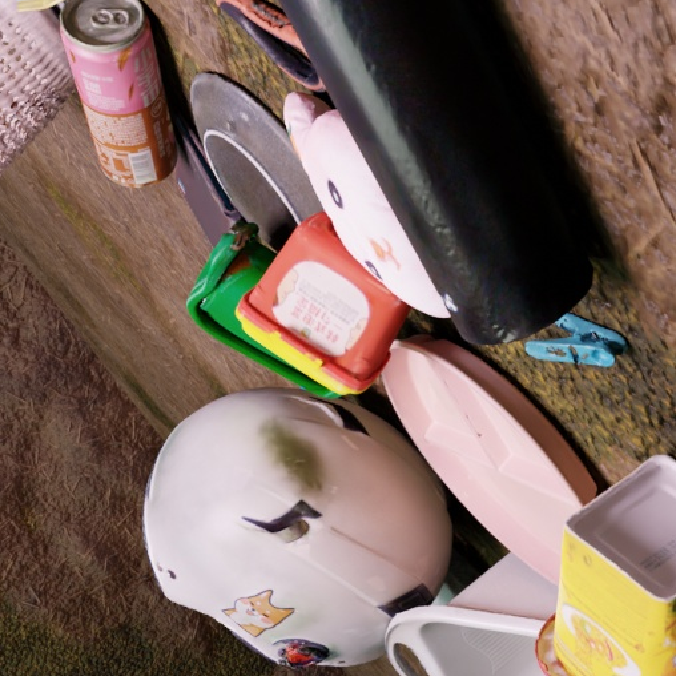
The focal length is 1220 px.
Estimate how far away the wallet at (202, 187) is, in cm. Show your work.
Endpoints: (173, 117), (233, 225)
True span: about 9.7 cm
Span in the image = sqrt((233 - 173)^2 + (225 - 117)^2) = 124 px
Depth = focal length * true span / span in the image = 1220 * 9.7 / 124 = 95.4 cm
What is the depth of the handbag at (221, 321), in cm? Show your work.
Endpoints: (239, 219), (320, 396)
True span: about 13.3 cm
Span in the image = sqrt((320 - 239)^2 + (396 - 219)^2) = 195 px
Depth = focal length * true span / span in the image = 1220 * 13.3 / 195 = 83.2 cm
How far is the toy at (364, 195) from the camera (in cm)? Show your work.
Endpoints: (294, 93), (417, 310)
True span: about 13.3 cm
Span in the image = sqrt((417 - 294)^2 + (310 - 93)^2) = 249 px
Depth = focal length * true span / span in the image = 1220 * 13.3 / 249 = 65.2 cm
